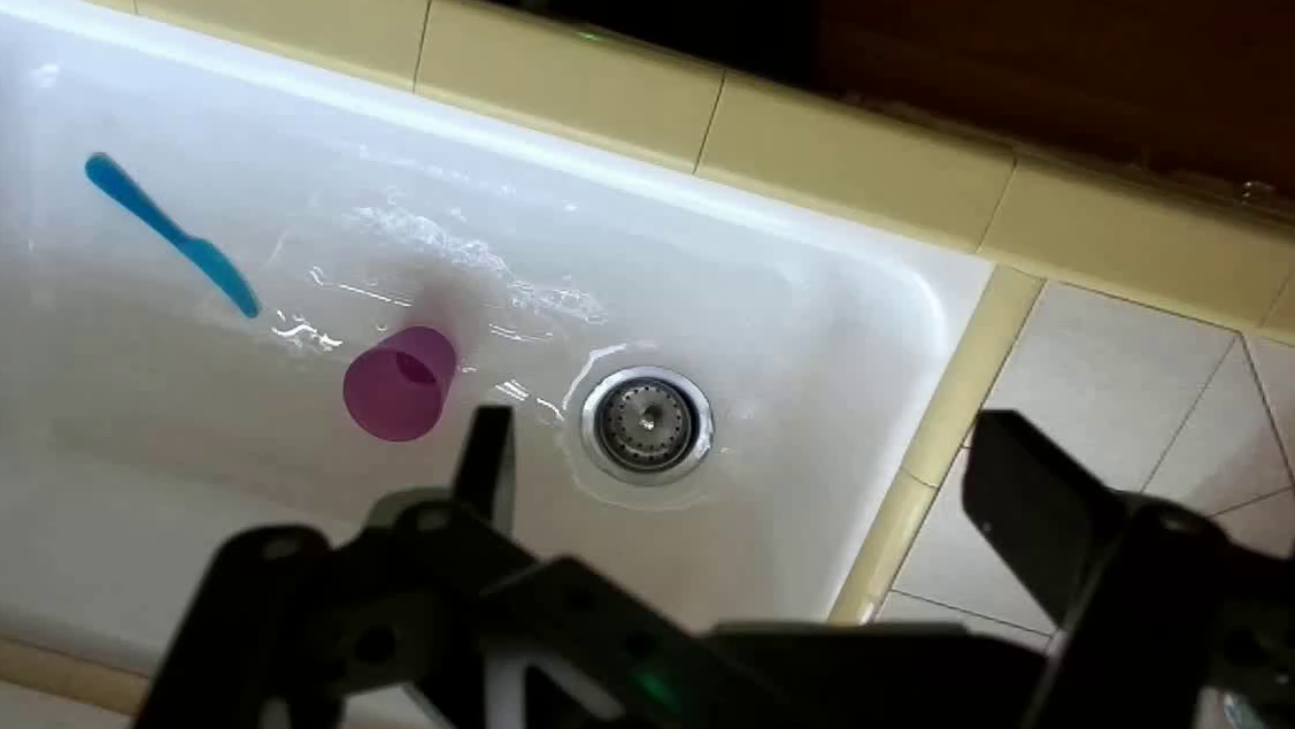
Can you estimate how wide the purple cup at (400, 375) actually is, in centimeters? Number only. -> 9.7
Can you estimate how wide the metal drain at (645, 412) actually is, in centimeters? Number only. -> 11.0
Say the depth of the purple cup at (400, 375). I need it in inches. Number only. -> 26.6
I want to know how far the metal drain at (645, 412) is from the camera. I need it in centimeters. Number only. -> 71.9
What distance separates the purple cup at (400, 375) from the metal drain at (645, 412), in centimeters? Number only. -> 20.7
